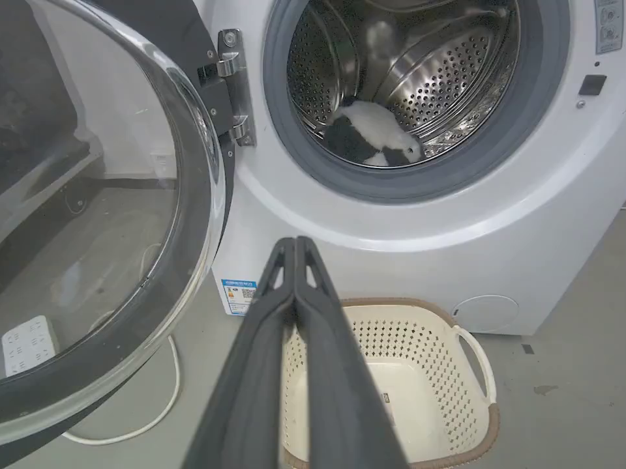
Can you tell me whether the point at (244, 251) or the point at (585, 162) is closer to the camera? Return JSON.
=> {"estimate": "point at (585, 162)"}
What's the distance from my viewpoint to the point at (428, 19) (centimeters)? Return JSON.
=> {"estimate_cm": 61.9}
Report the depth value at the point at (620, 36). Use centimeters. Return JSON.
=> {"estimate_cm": 31.6}
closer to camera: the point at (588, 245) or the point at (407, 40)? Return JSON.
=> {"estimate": "point at (588, 245)"}
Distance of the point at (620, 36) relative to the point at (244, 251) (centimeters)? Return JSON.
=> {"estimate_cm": 54.5}
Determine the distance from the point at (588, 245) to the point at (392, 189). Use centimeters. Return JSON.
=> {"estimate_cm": 29.7}
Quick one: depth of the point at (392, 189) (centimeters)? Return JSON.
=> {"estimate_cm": 46.2}
